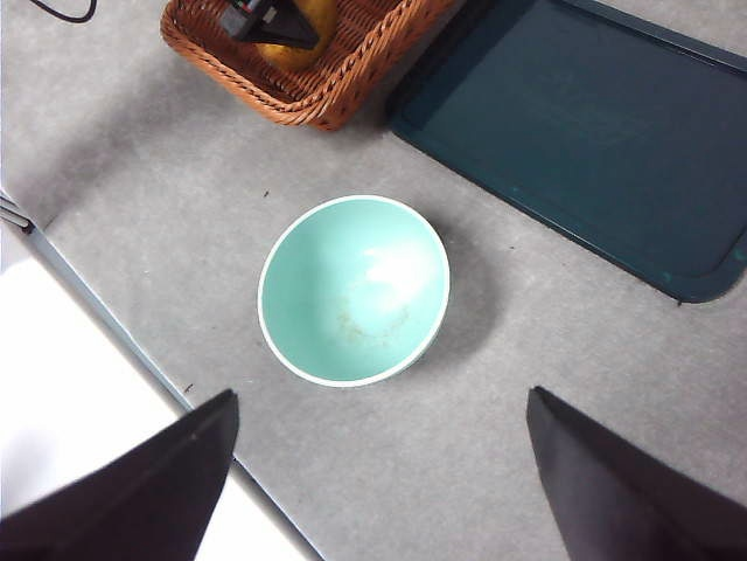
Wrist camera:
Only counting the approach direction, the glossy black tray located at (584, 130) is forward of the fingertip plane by 26.9 cm.
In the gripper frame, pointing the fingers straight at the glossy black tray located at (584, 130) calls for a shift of 13.7 cm right and 3.6 cm up.
